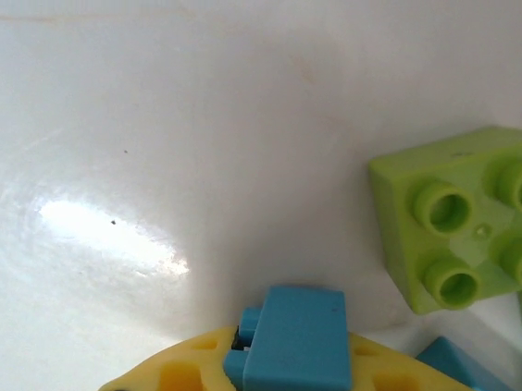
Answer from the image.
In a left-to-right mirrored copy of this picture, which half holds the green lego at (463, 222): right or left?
left
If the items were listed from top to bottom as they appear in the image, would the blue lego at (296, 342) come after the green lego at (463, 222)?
yes
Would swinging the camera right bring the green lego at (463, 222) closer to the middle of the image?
yes
